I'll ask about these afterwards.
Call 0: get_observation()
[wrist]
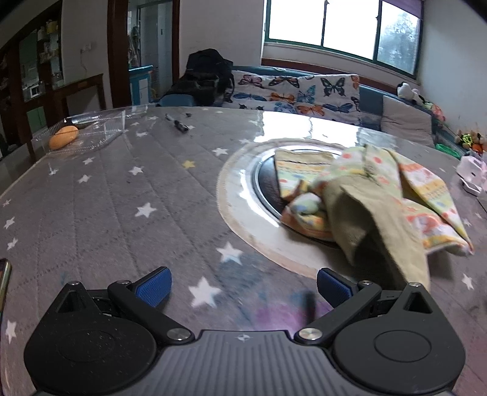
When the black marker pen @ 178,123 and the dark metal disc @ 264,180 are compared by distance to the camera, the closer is the dark metal disc.
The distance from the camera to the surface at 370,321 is 6 centimetres.
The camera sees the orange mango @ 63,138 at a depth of 38 centimetres.
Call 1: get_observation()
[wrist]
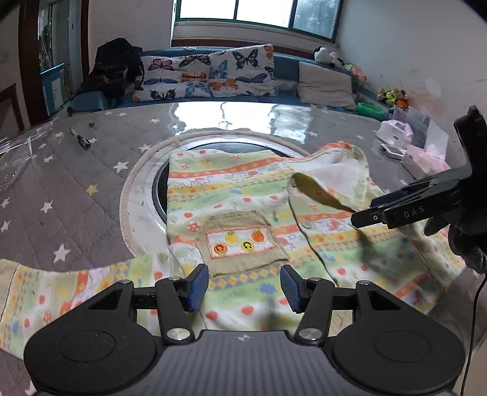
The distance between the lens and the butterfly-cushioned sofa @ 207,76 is 158 centimetres.
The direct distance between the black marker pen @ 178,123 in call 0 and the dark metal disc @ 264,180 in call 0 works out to 26 centimetres.
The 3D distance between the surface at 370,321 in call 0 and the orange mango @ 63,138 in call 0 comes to 60 centimetres.
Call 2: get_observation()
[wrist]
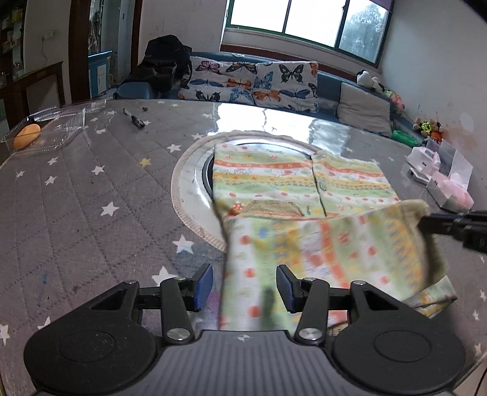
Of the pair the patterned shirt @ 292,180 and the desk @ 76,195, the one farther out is the patterned shirt.
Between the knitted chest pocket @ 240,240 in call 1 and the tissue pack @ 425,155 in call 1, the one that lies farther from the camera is the tissue pack.
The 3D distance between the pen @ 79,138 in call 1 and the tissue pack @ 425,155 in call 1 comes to 74 centimetres.
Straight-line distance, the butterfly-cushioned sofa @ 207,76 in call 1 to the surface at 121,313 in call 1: 192 centimetres.
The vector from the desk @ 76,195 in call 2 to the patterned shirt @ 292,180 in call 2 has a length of 32 centimetres.
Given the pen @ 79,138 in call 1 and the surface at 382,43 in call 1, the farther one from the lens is the surface at 382,43 in call 1.
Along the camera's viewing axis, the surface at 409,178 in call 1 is 40 centimetres out.
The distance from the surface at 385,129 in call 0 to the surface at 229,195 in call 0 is 208 centimetres.
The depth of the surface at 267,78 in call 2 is 167 centimetres.
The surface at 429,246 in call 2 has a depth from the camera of 17 centimetres.
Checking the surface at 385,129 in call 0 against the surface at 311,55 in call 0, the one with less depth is the surface at 385,129 in call 0.
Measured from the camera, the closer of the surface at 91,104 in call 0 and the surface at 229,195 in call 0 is the surface at 229,195 in call 0.
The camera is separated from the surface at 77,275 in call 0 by 16 centimetres.
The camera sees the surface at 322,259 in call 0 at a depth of 20 centimetres.
